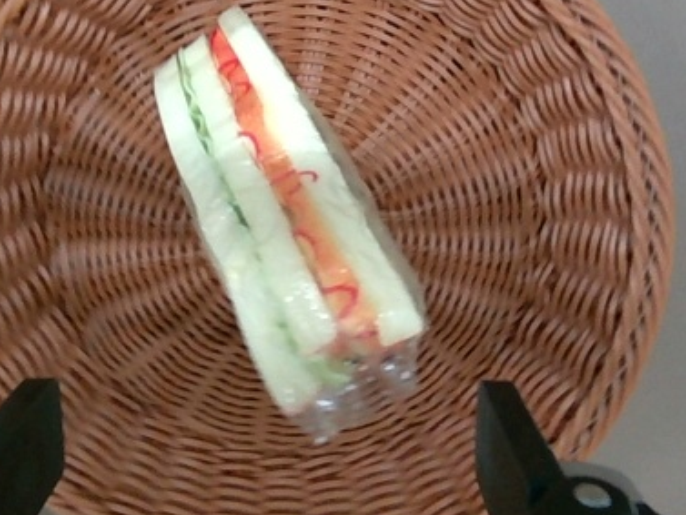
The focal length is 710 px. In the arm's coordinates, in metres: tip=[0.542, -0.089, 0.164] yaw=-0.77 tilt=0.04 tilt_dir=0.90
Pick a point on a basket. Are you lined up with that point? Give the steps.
Basket: pixel (477, 82)
Going straight down, the gripper lands at: (284, 333)
Error right in the image ≈ 0.078 m
Error up in the image ≈ 0.069 m
Image right, in the arm's axes = (cos(yaw), sin(yaw)) = (cos(-0.77), sin(-0.77)) = (0.718, -0.696)
Image up, in the arm's axes = (-sin(yaw), cos(yaw)) = (0.696, 0.718)
Move = error right × image right + error up × image up = 0.078 × (0.718, -0.696) + 0.069 × (0.696, 0.718) = (0.104, -0.005) m
New position = tip + move = (0.542, -0.089) + (0.104, -0.005) = (0.646, -0.094) m
Length of the move = √(0.104² + (-0.005)²) = 0.104 m
Lined up (within 0.02 m)? 0.104 ≥ 0.02, so no
